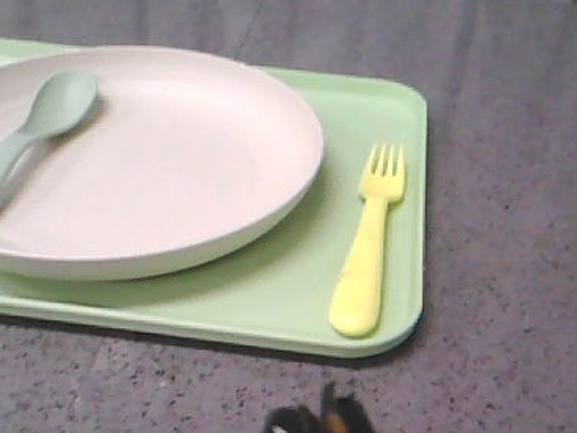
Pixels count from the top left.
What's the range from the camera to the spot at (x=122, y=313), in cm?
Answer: Approximately 32.2 cm
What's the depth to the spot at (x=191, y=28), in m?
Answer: Approximately 0.622 m
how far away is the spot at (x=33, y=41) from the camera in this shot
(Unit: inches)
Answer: Approximately 23.2 in
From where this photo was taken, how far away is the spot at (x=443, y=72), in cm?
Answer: Approximately 57.1 cm
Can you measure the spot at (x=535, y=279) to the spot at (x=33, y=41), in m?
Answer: Approximately 0.412 m
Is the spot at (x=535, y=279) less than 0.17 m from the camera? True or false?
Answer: False
